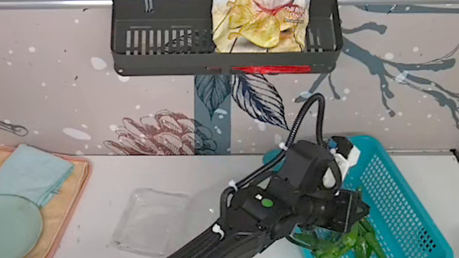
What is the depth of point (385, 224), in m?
1.086
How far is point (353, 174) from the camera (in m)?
1.160
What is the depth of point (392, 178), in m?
1.063
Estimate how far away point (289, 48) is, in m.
0.893
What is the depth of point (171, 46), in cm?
106.9
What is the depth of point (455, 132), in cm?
121.2
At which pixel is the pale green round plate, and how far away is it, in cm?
(9, 228), 108.6 cm
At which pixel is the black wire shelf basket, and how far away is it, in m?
(148, 40), 0.949 m
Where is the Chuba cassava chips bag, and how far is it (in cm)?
(262, 0), 87.4 cm
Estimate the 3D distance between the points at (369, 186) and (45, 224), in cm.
69.8
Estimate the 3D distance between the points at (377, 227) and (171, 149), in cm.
50.1
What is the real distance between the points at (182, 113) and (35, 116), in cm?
33.1
